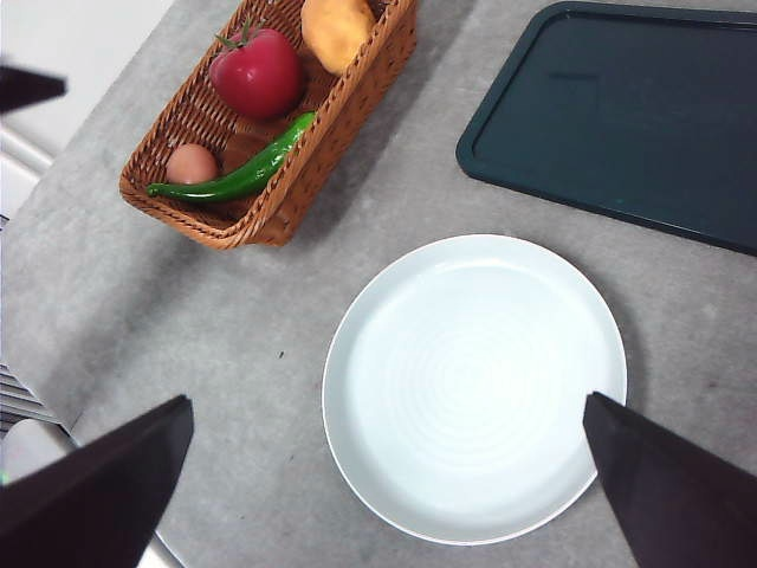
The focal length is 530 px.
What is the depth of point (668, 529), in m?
0.092
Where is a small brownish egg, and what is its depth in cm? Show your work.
Position in the image: (191, 163)
Endpoints: (167, 163), (217, 163)
Apparent size = 217 − 167 = 50 px
True size ≈ 4.3 cm
Depth = focal length × true size / apparent size = 530 × 4.3 / 50 = 45.6 cm
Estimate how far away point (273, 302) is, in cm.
42.8
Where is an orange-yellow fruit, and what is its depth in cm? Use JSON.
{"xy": [337, 28], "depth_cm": 43.5}
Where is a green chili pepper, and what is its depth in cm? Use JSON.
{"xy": [243, 176], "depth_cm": 45.3}
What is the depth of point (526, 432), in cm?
29.8
